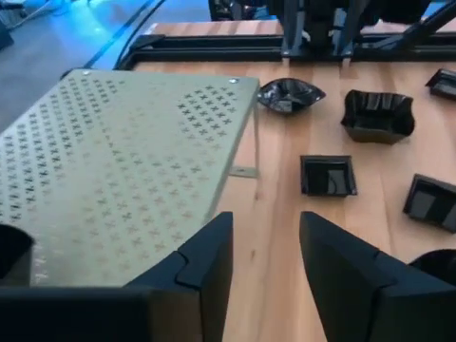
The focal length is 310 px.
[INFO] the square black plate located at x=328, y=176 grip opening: 6.1 centimetres
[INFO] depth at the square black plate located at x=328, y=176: 37.1 centimetres
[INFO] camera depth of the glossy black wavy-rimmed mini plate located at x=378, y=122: 41.8 centimetres
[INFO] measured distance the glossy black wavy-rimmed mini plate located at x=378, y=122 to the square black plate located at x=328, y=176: 12.0 centimetres
